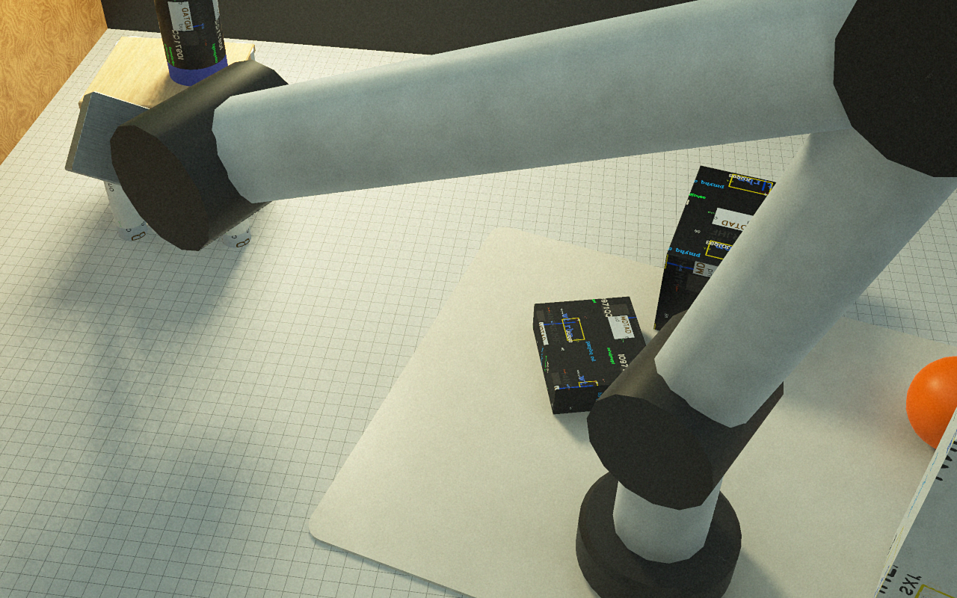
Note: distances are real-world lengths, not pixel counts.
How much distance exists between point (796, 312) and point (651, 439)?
12.0cm

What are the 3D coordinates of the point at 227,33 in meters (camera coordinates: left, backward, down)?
(0.272, -1.155, -0.288)

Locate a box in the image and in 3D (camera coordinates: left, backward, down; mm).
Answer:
(585, 348), at (-78, -780, 36)

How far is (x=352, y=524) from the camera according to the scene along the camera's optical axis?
2.288 feet

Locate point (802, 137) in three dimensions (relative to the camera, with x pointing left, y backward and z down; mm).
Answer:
(-316, -1037, -158)

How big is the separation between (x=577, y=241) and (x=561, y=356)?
17.1cm

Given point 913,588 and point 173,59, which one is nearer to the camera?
point 913,588

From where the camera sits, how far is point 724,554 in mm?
644

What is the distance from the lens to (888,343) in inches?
32.55

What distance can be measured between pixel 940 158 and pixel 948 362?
0.405 metres

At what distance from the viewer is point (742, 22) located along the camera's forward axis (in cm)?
39.8

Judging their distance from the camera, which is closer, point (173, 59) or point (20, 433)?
point (20, 433)

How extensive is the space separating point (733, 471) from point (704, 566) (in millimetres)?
112

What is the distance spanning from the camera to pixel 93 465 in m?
0.733

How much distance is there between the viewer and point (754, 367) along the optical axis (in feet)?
1.645

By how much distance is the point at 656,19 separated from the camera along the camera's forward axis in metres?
0.423

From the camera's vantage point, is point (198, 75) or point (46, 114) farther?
point (46, 114)

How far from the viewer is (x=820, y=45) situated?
381 mm
